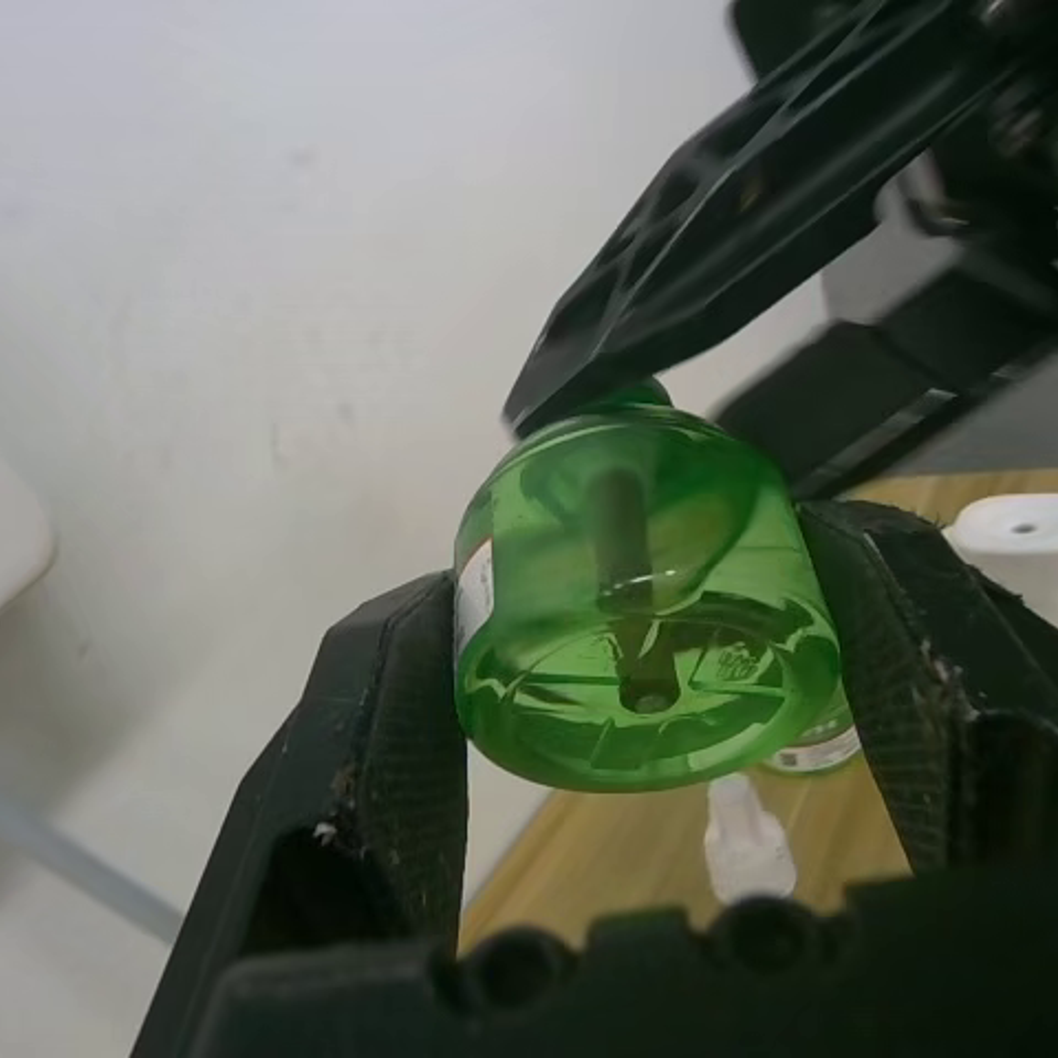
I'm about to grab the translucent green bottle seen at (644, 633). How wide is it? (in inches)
The translucent green bottle seen at (644, 633): about 1.6 inches.
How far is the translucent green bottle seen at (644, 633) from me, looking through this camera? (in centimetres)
About 9.0 centimetres from the camera.
